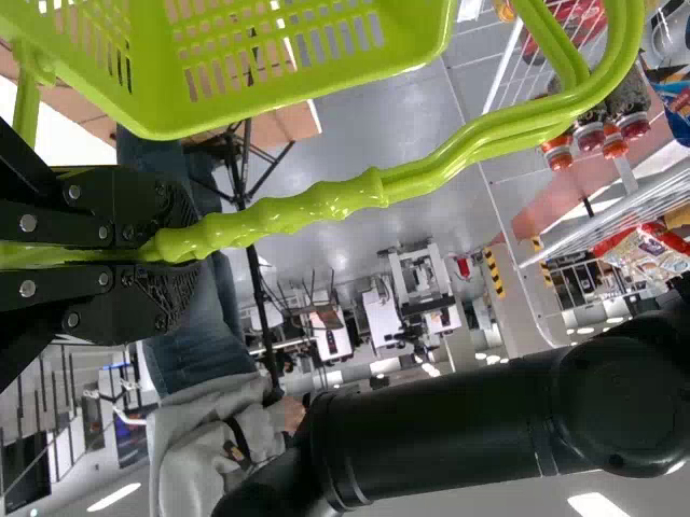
### Can you tell how far the spot at pixel (608, 359) is from the camera?
1. 5.5 inches
2. 9.7 inches
2. 9.7 inches

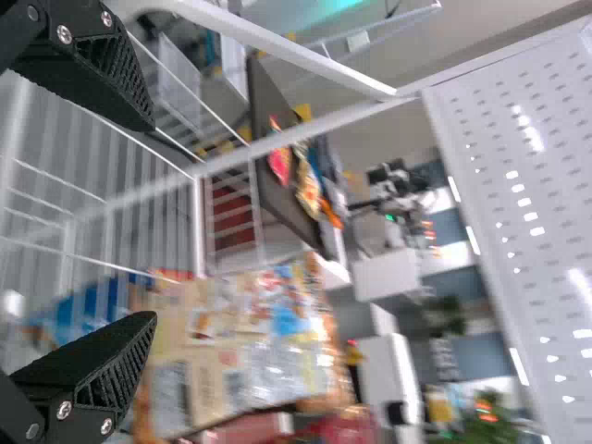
### Can you tell how far the beige bag at (250, 341) is from the camera?
1. 31.9 inches
2. 21.1 inches
3. 14.0 inches
3. 14.0 inches

